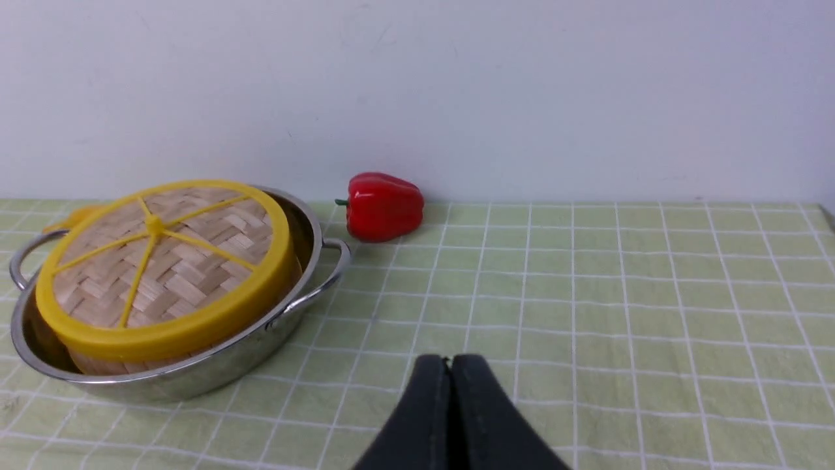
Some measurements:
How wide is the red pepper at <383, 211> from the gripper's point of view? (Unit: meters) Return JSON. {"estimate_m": 0.089}
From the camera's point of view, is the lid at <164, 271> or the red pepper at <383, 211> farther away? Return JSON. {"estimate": "red pepper"}
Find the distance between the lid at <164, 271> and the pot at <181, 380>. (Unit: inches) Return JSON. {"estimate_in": 3.9}
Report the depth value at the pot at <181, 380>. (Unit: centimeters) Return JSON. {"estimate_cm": 47.8}
